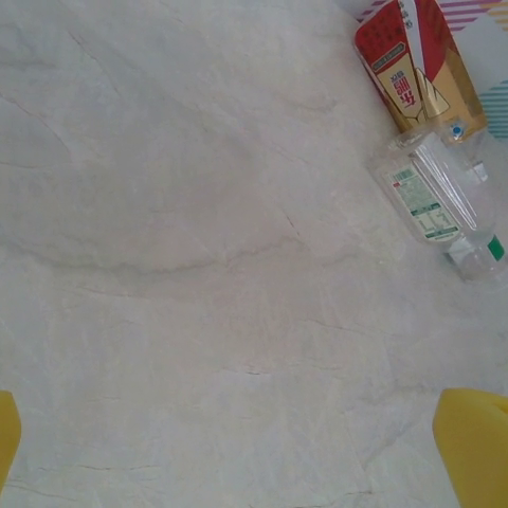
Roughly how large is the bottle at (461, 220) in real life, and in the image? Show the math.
Physical size ≈ 15.2 cm
Opposite edges: (403, 134), (498, 275)
Apparent size = √((498 − 403)² + (275 − 134)²) = 170 px
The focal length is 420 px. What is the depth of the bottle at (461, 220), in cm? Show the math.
Depth = focal length × physical size / apparent size = 420 × 15.2 / 170 = 37.6 cm
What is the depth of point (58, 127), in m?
0.242
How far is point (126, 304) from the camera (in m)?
0.237
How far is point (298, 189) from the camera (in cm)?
32.5
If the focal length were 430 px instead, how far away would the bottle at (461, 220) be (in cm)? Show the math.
Depth = focal length × physical size / apparent size = 430 × 15.2 / 170 = 38.4 cm
